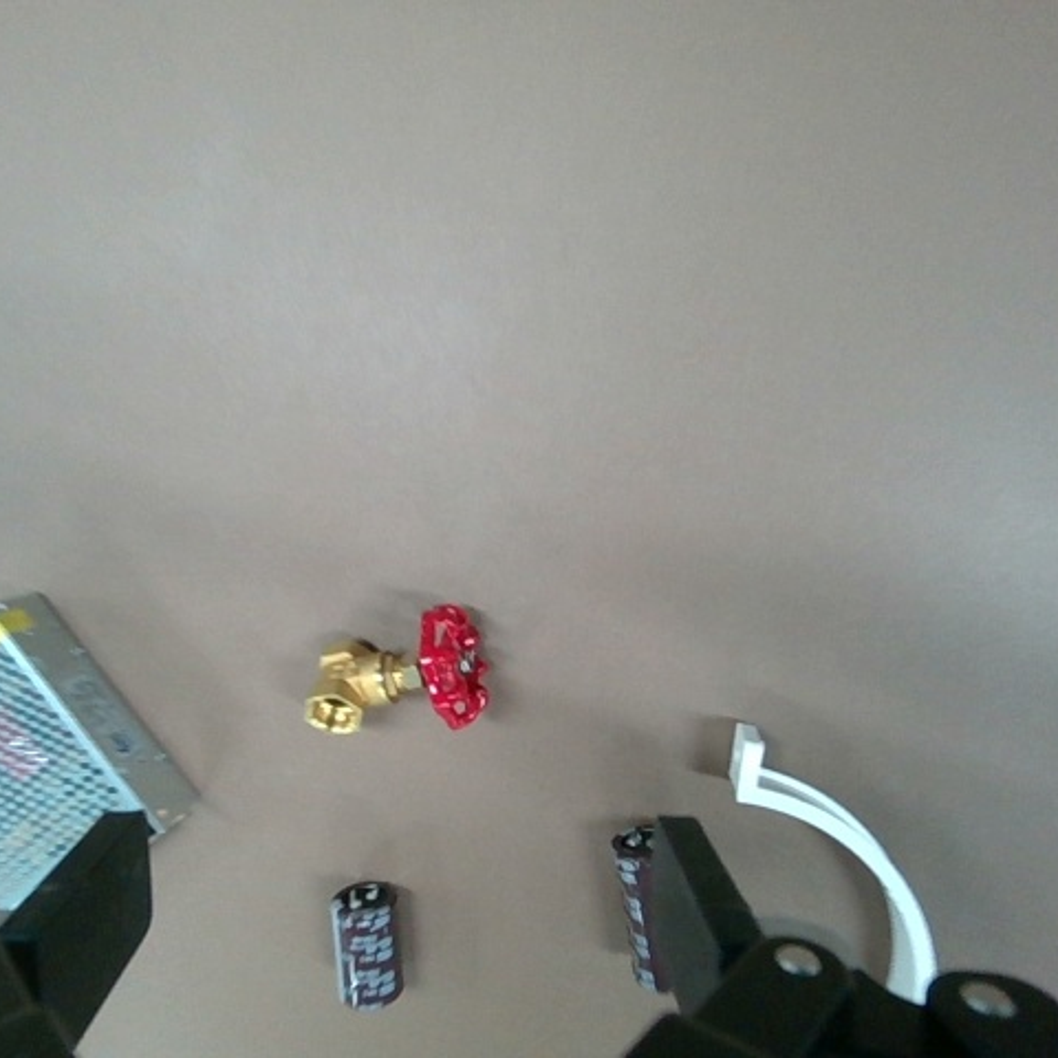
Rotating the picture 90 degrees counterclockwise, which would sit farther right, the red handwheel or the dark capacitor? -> the dark capacitor
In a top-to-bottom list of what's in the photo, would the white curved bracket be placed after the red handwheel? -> yes
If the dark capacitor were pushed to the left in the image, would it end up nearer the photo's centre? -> no
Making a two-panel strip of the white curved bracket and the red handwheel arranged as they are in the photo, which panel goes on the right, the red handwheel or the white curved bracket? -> the white curved bracket
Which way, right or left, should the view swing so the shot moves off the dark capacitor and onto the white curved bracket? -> right
